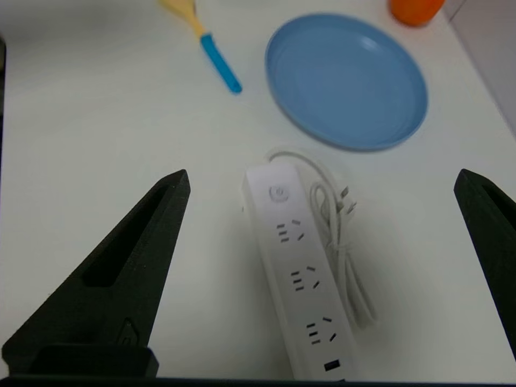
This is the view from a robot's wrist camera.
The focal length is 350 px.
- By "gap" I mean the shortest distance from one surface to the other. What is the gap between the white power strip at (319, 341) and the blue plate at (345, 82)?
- ~6.4 centimeters
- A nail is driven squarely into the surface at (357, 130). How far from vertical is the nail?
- ~5 deg
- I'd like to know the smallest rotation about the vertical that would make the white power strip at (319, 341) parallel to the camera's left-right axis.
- ~75 deg
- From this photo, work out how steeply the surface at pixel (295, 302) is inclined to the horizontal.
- ~2 deg
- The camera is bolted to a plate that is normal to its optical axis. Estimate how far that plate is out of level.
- ~27 deg
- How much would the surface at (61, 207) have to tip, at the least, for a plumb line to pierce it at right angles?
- ~0 deg
